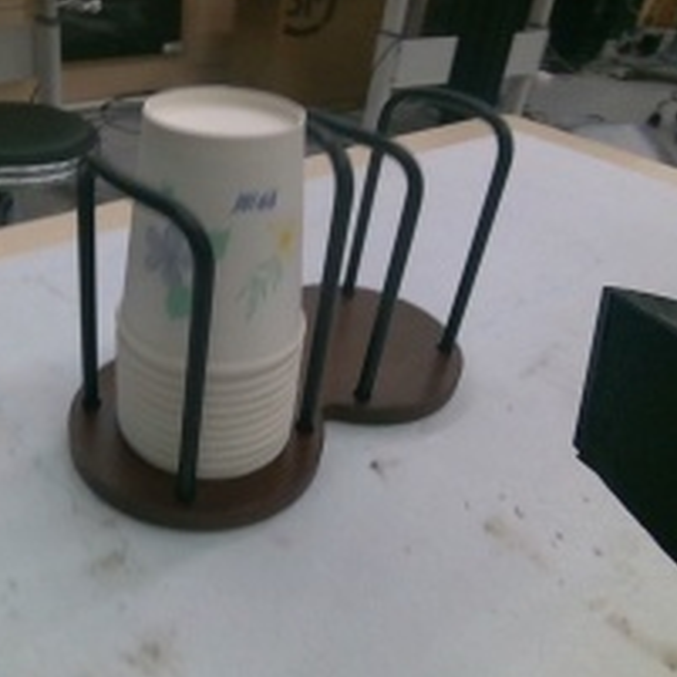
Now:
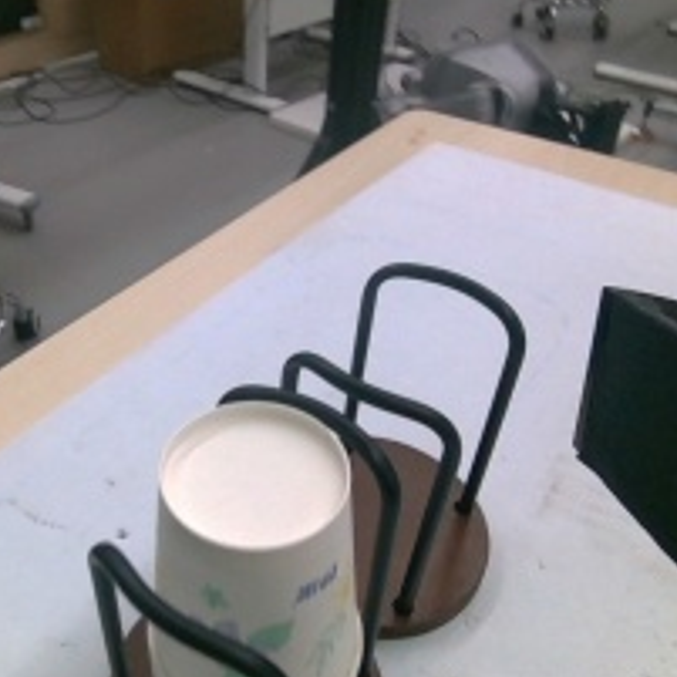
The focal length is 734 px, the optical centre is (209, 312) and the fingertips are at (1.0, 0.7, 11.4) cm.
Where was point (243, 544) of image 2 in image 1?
[197, 130]
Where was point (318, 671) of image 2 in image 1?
[248, 313]
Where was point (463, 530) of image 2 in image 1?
[442, 367]
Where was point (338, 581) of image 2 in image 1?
[275, 214]
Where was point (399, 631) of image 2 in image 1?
[353, 413]
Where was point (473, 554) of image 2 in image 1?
[445, 384]
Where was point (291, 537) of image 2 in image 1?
[238, 130]
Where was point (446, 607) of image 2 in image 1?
[404, 407]
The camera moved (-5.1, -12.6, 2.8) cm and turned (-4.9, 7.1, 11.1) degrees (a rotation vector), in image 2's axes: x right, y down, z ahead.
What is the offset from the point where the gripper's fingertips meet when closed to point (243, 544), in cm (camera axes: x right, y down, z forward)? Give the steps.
In image 1: (197, 130)
Lens distortion: small
Corrected for the turn = (197, 130) rotated by (4.9, -7.1, -11.1) degrees = (62, 74)
Shift in y = 74 - 544 = -470 px
Pixels from centre = 74 - 312 = -238 px
Depth = (focal length × move down - pixels from centre × move ahead) / shift = (734 × (-12.6) - (-238) × 2.8) / (-470) = (-9248.4 - (-666.4)) / (-470) = -8582 / (-470) = 18.3 cm
Right of the camera = (x - centre x) × depth / focal length = (243 - 209) × 18.3 / 734 = 0.8 cm
Down from the camera = (y - centre y) × depth / focal length = (544 - 312) × 18.3 / 734 = 5.8 cm
Offset = (right, down, depth) - fingertips = (0.8, 5.8, 18.3) - (1.0, 0.7, 11.4) = (-0.2, 5.1, 6.9) cm
Between the fingers? no
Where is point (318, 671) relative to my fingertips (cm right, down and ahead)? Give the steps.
In image 1: (248, 313)
Lens distortion: small
Corrected for the turn = (248, 313) rotated by (4.9, -7.1, -11.1) degrees = (151, 252)
Shift in y = 252 - 671 = -419 px
Pixels from centre = 252 - 312 = -60 px
Depth = (focal length × move down - pixels from centre × move ahead) / shift = (734 × (-12.6) - (-60) × 2.8) / (-419) = (-9248.4 - (-168)) / (-419) = -9080.4 / (-419) = 21.7 cm
Right of the camera = (x - centre x) × depth / focal length = (318 - 209) × 21.7 / 734 = 3.2 cm
Down from the camera = (y - centre y) × depth / focal length = (671 - 312) × 21.7 / 734 = 10.6 cm
Offset = (right, down, depth) - fingertips = (3.2, 10.6, 21.7) - (1.0, 0.7, 11.4) = (2.2, 9.9, 10.3) cm
Between the fingers? no
